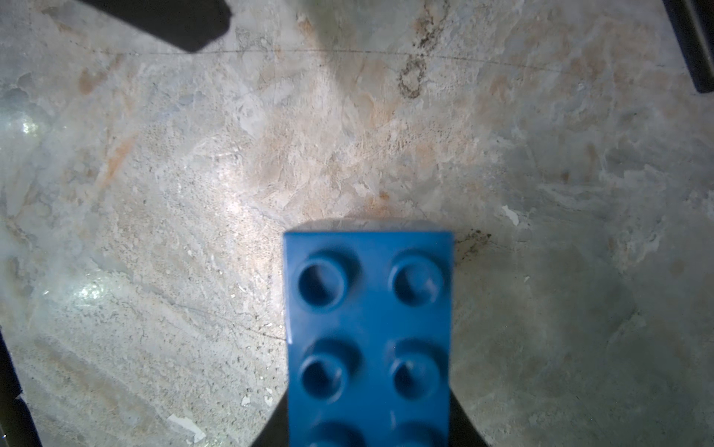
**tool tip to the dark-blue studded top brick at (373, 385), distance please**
~4.2 cm

